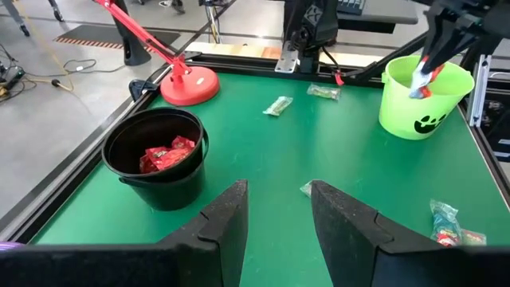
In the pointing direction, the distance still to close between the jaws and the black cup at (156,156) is 29 cm.
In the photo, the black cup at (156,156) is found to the left of the gripper.
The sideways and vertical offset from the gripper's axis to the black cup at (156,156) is 18 cm to the left and 10 cm down.
